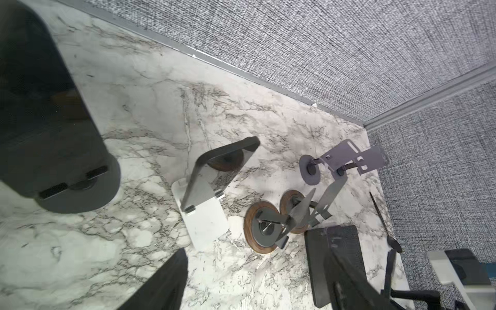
Give the horizontal offset in the image from the fingertips to the white stand at [205, 221]. Answer in a sentence. The arm's lateral step to align the jaws with the white stand at [205, 221] is 0.080 m to the left.
How far does the TCP still need to travel forward to reach the level of the white stand at [205, 221]? Answer in a sentence. Along the gripper's pointing direction, the white stand at [205, 221] lies ahead of the fingertips by 0.156 m.
